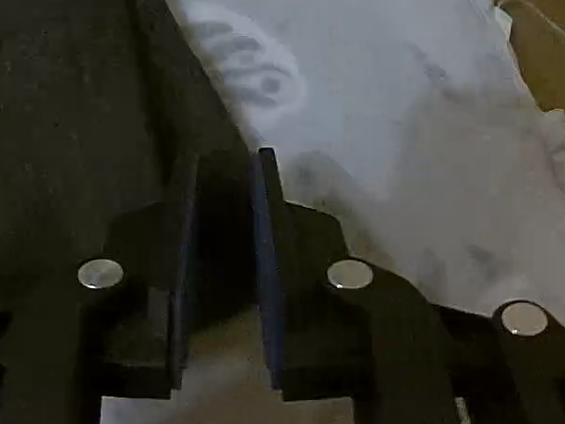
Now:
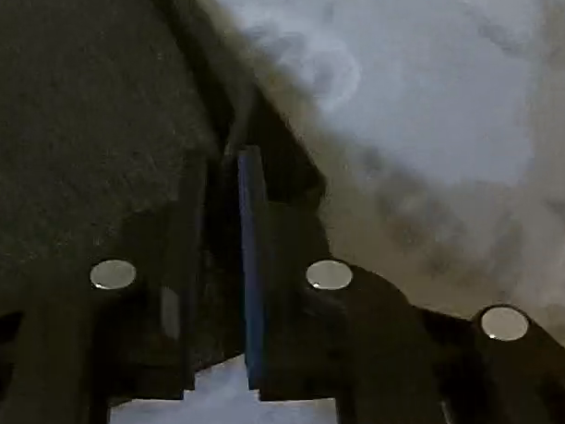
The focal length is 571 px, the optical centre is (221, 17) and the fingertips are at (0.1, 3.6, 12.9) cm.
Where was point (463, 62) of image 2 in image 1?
[407, 100]
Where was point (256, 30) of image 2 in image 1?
[211, 27]
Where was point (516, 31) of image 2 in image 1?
[460, 81]
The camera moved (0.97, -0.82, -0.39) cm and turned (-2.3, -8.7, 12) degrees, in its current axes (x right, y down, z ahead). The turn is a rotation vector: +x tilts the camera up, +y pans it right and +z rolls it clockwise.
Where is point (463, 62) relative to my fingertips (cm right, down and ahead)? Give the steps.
Same point in image 1: (407, 100)
Lens distortion: too large to triangulate
Estimated depth ≈ 13.7 cm
Right of the camera ≈ 6.2 cm
Down from the camera ≈ 1.1 cm
From the fingertips = (right, down, depth) − fingertips = (6.2, 1.1, 13.7) − (0.1, 3.6, 12.9) = (6.1, -2.5, 0.8) cm
Between the fingers? no
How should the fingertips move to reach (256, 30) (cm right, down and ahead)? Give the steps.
Same point in image 1: (211, 27)
Lens distortion: small
Without the rotation = (211, 27) rotated by (2.3, 8.7, -12) degrees = (297, -3)
Parallax in x = 297 − 256 = 41 px
Pixels from centre = 297 − 221 = 76 px
Depth = (focal length × move right − pixels from centre × move ahead) ÷ parallax = (571 × 0.97 − 76 × (-0.39)) ÷ 41 = (553.87 − (-29.64)) ÷ 41 = 583.51 ÷ 41 = 14.2 cm
Right of the camera = (x − centre x) × depth ÷ focal length = (256 − 221) × 14.2 ÷ 571 = 0.9 cm
Down from the camera = (y − centre y) × depth ÷ focal length = (30 − 17) × 14.2 ÷ 571 = 0.3 cm
From the fingertips = (right, down, depth) − fingertips = (0.9, 0.3, 14.2) − (0.1, 3.6, 12.9) = (0.8, -3.3, 1.3) cm
Between the fingers? no
